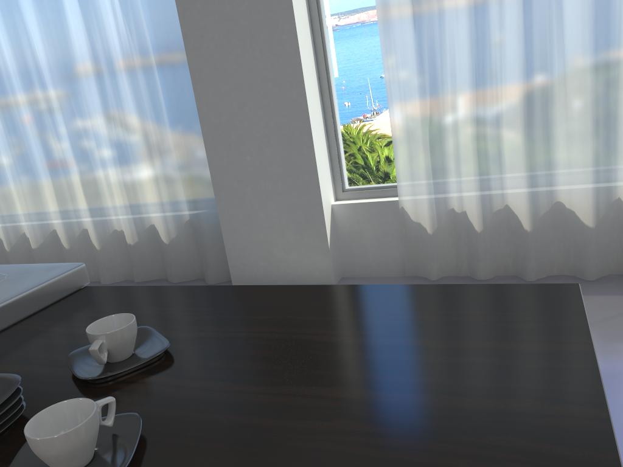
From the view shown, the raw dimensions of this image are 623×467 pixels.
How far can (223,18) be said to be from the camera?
10.4 ft

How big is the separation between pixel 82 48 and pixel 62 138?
2.35 ft

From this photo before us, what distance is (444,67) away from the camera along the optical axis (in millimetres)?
2917

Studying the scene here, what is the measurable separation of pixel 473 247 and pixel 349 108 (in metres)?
1.13

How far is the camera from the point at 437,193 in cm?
309

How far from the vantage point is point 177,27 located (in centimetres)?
339

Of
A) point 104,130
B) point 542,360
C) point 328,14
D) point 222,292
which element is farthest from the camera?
point 104,130

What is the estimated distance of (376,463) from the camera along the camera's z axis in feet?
1.85

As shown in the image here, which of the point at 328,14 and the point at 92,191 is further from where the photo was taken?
the point at 92,191

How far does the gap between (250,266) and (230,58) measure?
1.33m

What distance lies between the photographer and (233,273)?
370 cm

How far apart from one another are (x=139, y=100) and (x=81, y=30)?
1.98 feet

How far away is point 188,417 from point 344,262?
2.87 metres

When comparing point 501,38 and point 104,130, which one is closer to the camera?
point 501,38

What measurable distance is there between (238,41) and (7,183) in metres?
2.44

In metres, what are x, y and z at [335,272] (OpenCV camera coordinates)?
(0.15, 0.25, 3.47)

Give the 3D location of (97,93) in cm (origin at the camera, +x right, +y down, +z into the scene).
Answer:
(-147, -96, 370)

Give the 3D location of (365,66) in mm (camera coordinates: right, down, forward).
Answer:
(327, -1004, 3242)

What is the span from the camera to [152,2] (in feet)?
11.0

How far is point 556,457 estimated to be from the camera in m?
0.53

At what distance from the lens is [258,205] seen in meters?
3.47

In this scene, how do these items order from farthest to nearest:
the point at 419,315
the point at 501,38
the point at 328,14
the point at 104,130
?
the point at 104,130 > the point at 328,14 > the point at 501,38 > the point at 419,315

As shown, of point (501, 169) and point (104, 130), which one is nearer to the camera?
point (501, 169)
